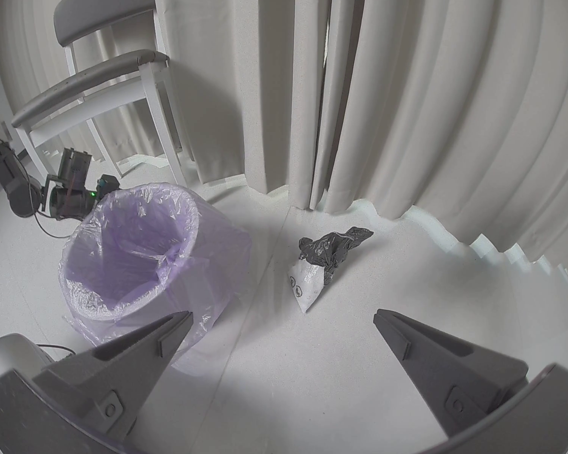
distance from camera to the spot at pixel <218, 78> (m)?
0.407 metres
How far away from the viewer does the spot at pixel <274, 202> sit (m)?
0.609 metres
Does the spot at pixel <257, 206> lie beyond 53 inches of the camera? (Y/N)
N
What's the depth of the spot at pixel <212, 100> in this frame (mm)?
445 millimetres
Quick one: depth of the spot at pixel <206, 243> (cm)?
23.4 centimetres
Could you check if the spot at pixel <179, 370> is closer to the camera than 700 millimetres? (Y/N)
Y
